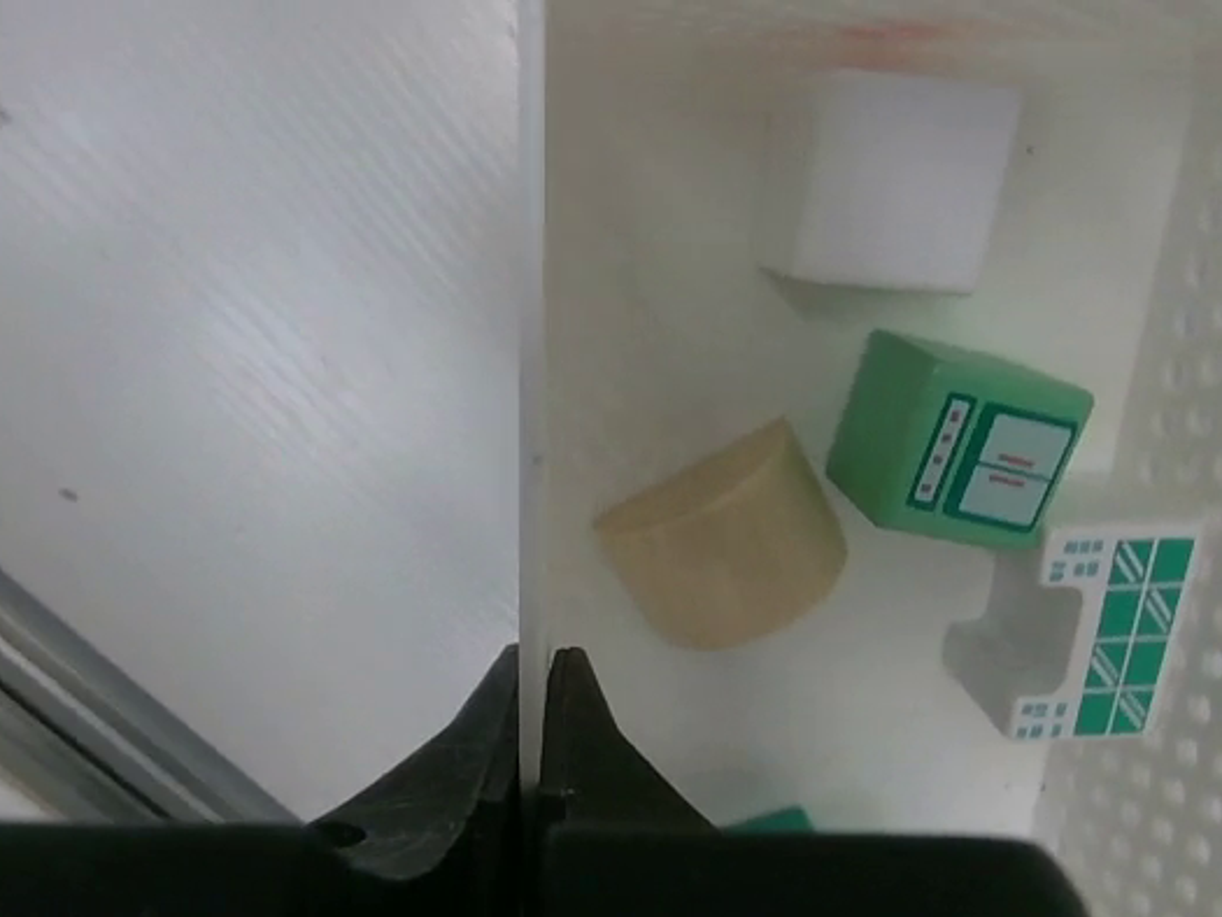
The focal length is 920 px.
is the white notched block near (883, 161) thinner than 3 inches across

yep

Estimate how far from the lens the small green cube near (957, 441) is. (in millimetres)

158 millimetres

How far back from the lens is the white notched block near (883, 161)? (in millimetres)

153 millimetres

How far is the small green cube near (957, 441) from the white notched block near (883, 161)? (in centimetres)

5 centimetres

